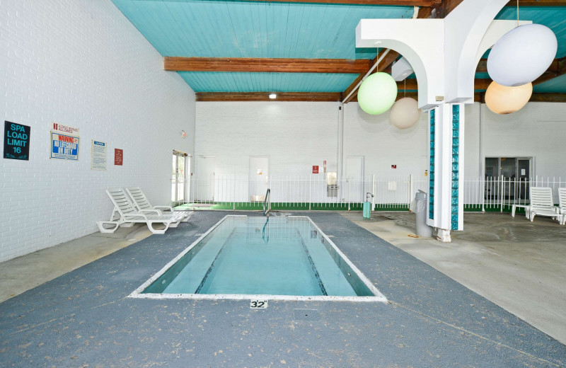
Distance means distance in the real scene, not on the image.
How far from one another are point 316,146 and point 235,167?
3702 mm

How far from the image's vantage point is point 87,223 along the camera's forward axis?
5.12 metres

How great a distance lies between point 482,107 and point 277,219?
418 inches

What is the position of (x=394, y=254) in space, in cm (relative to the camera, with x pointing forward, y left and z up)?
(413, -174, -110)

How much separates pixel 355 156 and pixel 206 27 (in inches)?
307

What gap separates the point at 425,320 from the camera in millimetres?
2238

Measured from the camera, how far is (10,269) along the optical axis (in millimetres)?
3193

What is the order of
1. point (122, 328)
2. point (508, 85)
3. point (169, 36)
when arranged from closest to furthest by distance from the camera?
point (122, 328) < point (508, 85) < point (169, 36)

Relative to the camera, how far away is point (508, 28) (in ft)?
15.9

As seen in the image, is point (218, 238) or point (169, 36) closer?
point (218, 238)

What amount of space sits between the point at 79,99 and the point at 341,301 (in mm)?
5521

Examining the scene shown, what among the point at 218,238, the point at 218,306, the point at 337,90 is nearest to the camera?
the point at 218,306

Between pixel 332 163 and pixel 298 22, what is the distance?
20.9ft

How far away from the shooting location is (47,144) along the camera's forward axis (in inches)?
165

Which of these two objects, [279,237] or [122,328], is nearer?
[122,328]

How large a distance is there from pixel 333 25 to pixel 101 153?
6.08 m

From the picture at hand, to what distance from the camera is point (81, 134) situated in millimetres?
4918

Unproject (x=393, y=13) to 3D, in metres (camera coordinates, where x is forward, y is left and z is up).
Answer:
(6.17, -2.58, 3.96)

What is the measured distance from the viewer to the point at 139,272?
10.5 feet

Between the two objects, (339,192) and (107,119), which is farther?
(339,192)

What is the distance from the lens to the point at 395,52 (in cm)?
698

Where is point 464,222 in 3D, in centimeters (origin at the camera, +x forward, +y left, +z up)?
(720, -493, -105)

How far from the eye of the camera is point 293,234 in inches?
236
